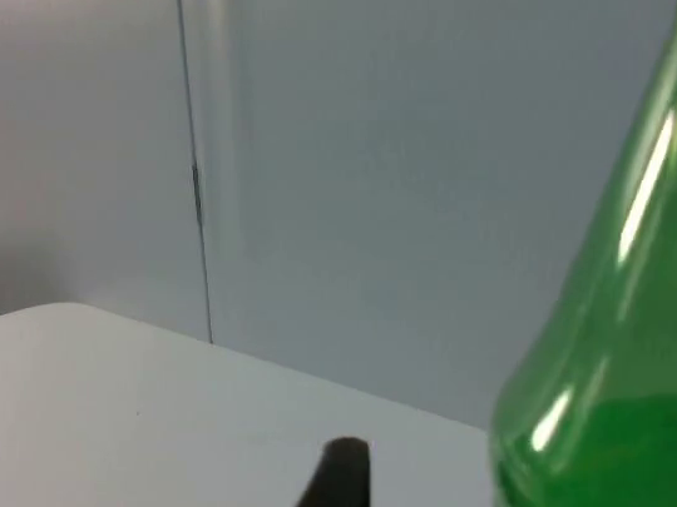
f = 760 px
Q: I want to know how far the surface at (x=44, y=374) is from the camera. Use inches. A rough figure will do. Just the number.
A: 22
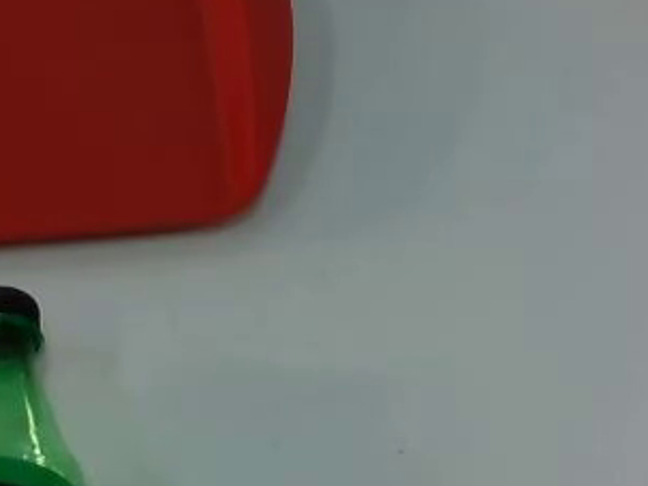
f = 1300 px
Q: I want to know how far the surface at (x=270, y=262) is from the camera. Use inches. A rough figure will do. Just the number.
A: 20
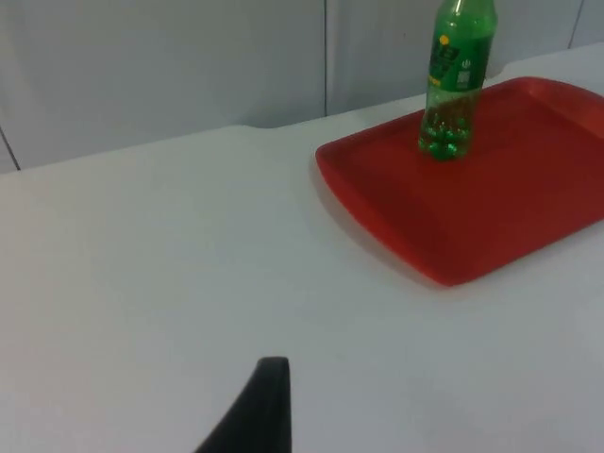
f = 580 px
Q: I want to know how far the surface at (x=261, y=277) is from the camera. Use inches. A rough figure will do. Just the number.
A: 22
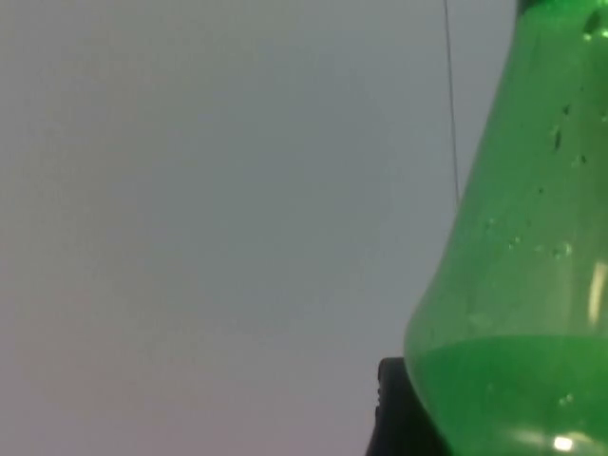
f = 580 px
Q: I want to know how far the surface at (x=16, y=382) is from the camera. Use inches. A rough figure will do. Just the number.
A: 10
